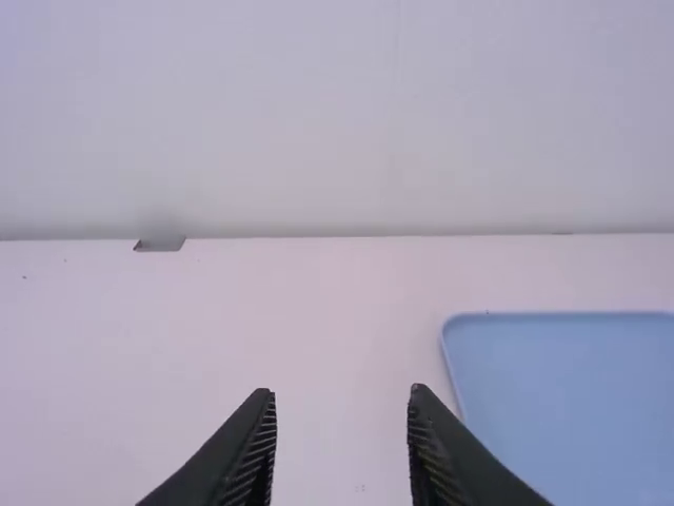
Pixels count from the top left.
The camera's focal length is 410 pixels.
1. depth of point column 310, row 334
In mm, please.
It's roughly 427mm from the lens.
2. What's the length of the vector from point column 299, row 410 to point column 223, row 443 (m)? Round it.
Somewhere around 0.30m.
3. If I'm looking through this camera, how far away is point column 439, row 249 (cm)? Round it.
56cm from the camera.
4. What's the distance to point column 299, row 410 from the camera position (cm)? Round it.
About 35cm from the camera.
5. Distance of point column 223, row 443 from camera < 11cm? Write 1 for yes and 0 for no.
1
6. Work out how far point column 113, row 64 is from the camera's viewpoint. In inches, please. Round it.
19in, roughly.
